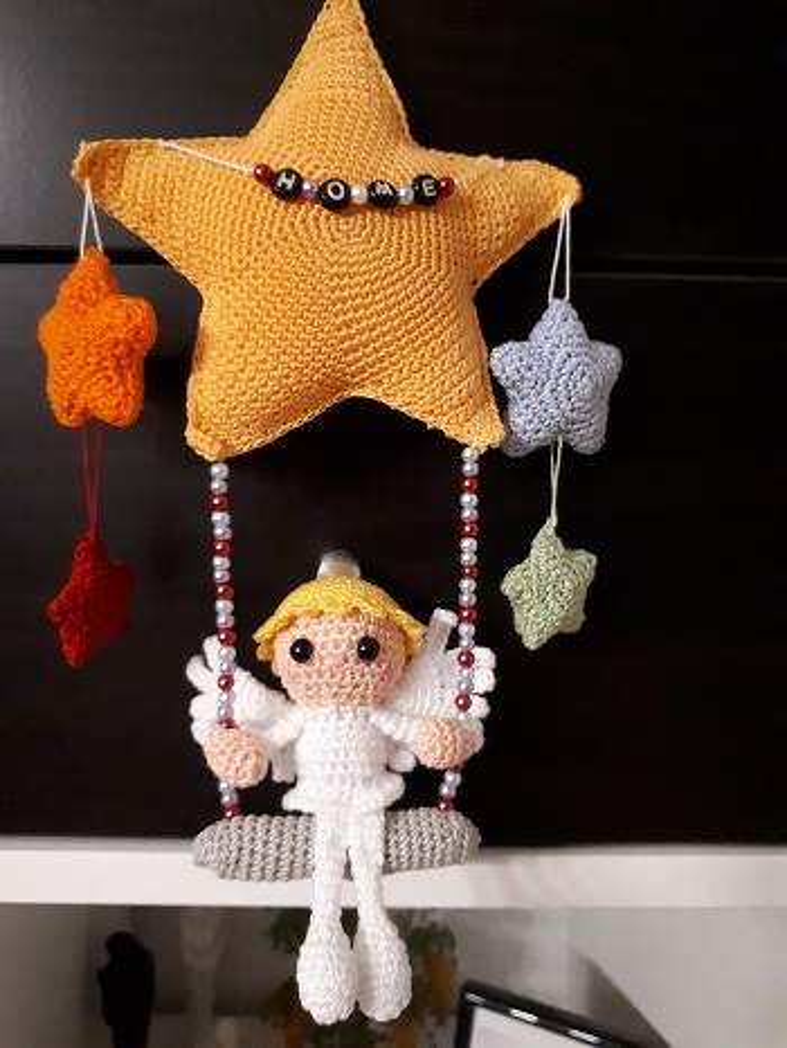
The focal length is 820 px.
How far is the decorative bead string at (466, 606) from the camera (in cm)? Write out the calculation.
Edges: (475, 449), (452, 809)
Physical span ~ 14.7 cm
Span in pixels = sqrt((475 - 452)**2 + (809 - 449)**2) = 361 px
Depth = focal length * physical span / span in pixels = 820 * 14.7 / 361 = 33.4 cm
